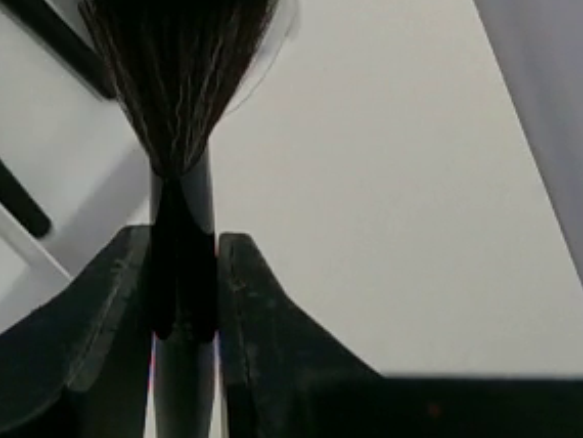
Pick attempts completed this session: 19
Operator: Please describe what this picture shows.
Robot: A dark gripper holds a brush with dark bristles in front of a pale surface, with parts of black, rod-like objects visible at the left.
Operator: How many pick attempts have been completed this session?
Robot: 19 pick attempts
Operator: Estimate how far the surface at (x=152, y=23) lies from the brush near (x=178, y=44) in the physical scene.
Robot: 0.5 cm
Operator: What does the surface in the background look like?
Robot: The background is a plain, pale surface that appears white or off-white.
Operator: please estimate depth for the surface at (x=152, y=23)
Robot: 11.3 cm
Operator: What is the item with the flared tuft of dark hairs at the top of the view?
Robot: A brush
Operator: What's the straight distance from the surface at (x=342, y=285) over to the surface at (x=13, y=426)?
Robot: 42.9 cm
